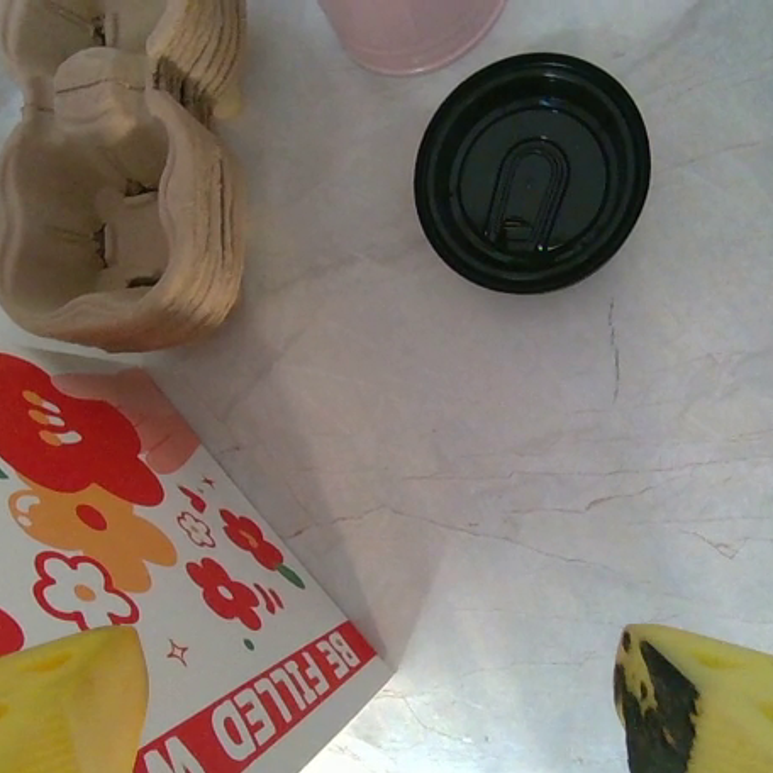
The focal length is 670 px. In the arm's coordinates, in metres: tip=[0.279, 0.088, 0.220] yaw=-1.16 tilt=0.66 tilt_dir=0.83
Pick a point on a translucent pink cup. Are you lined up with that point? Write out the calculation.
Translucent pink cup: pixel (411, 26)
Where the gripper would land if lowered vertically: (524, 549)
Error right in the image: about -0.034 m
Error up in the image: about 0.228 m
Image right, in the arm's axes = (cos(yaw), sin(yaw)) = (cos(-1.16), sin(-1.16)) = (0.399, -0.917)
Image up, in the arm's axes = (-sin(yaw), cos(yaw)) = (0.917, 0.399)
Move = error right * image right + error up * image up = -0.034 * (0.399, -0.917) + 0.228 * (0.917, 0.399) = (0.196, 0.122) m
Target = tip + move = (0.279, 0.088) + (0.196, 0.122) = (0.475, 0.210) m
Distance to move = sqrt(0.196^2 + 0.122^2) = 0.231 m
Lined up (within 0.02 m)? 0.231 >= 0.02, so no
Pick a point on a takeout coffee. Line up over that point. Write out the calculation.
Takeout coffee: pixel (533, 170)
Where the gripper would land if lowered vertically: (524, 549)
Error right in the image: about 0.014 m
Error up in the image: about 0.157 m
Image right, in the arm's axes = (cos(yaw), sin(yaw)) = (cos(-1.16), sin(-1.16)) = (0.399, -0.917)
Image up, in the arm's axes = (-sin(yaw), cos(yaw)) = (0.917, 0.399)
Move = error right * image right + error up * image up = 0.014 * (0.399, -0.917) + 0.157 * (0.917, 0.399) = (0.150, 0.050) m
Target = tip + move = (0.279, 0.088) + (0.150, 0.050) = (0.429, 0.138) m
Distance to move = sqrt(0.150^2 + 0.050^2) = 0.158 m
Lined up to begin with (within 0.02 m)? 0.158 >= 0.02, so no
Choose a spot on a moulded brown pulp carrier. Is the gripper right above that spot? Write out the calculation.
Moulded brown pulp carrier: pixel (114, 222)
Where the gripper would land if lowered vertically: (524, 549)
Error right in the image: about -0.184 m
Error up in the image: about 0.159 m
Image right, in the arm's axes = (cos(yaw), sin(yaw)) = (cos(-1.16), sin(-1.16)) = (0.399, -0.917)
Image up, in the arm's axes = (-sin(yaw), cos(yaw)) = (0.917, 0.399)
Move = error right * image right + error up * image up = -0.184 * (0.399, -0.917) + 0.159 * (0.917, 0.399) = (0.072, 0.232) m
Target = tip + move = (0.279, 0.088) + (0.072, 0.232) = (0.351, 0.320) m
Distance to move = sqrt(0.072^2 + 0.232^2) = 0.243 m
Lined up (within 0.02 m)? 0.243 >= 0.02, so no
